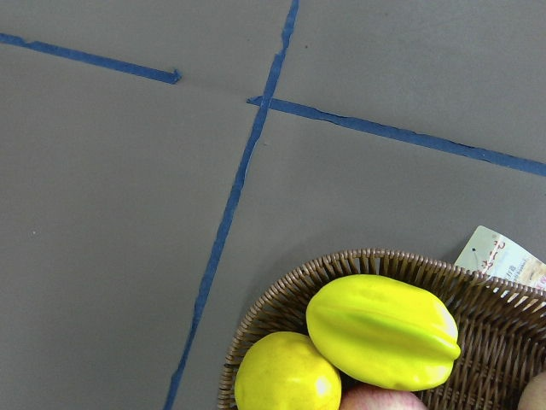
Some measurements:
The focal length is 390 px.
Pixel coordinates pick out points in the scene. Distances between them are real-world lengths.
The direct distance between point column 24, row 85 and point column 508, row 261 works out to 48.0 cm.
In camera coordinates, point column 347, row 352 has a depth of 25.9 cm.
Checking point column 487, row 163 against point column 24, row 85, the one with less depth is point column 487, row 163.
